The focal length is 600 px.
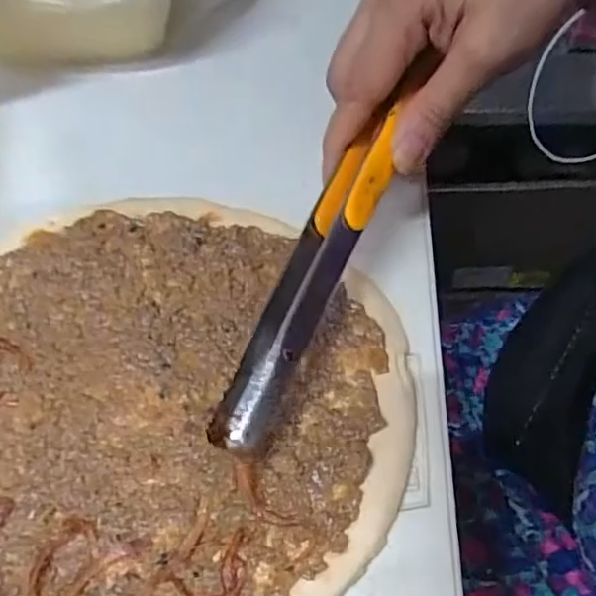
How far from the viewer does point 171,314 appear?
0.300m

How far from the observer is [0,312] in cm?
30.8

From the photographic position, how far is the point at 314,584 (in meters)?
0.220

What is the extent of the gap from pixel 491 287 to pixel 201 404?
31.32 inches

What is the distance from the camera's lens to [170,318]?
0.981 feet

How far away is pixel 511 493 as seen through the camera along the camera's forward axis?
1.284 feet

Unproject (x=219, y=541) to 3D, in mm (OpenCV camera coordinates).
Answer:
(-32, 101, 233)

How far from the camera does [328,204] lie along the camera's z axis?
0.289 metres

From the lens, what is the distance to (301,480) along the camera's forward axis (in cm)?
24.5

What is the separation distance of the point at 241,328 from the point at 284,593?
0.126 m

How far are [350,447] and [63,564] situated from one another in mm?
125

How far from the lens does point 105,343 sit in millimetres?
294

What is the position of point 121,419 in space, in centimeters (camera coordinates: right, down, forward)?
(-7.8, 5.7, 26.9)

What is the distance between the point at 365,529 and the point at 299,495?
31 mm

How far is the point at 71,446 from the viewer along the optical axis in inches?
10.31

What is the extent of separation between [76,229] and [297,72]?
0.192m

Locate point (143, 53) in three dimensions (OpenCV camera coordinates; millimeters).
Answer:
(-92, -143, 413)

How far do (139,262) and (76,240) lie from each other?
0.117ft
